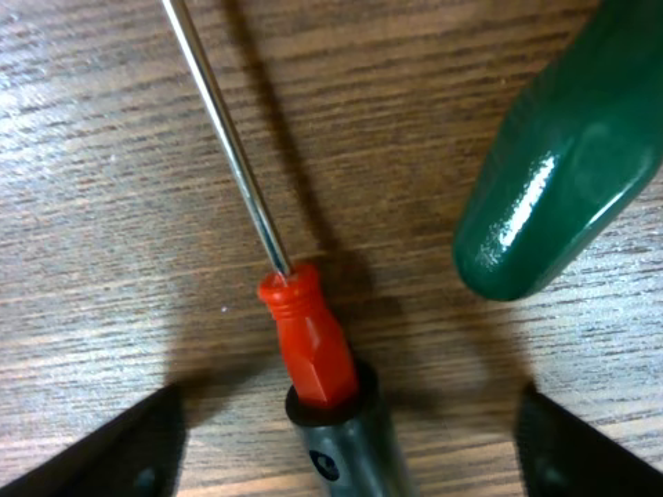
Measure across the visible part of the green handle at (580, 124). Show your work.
True span ≈ 2.0 cm
Endpoints: (524, 91), (657, 170)
Apparent span = √((657 − 524)² + (170 − 91)²) = 155 px
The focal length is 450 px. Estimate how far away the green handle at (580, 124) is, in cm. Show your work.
Depth = focal length × true span / apparent span = 450 × 2.0 / 155 = 5.8 cm
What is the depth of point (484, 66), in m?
0.068
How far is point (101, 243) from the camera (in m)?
0.080
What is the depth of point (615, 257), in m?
0.081
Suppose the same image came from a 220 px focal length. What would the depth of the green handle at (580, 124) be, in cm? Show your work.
Depth = focal length × true span / apparent span = 220 × 2.0 / 155 = 2.8 cm
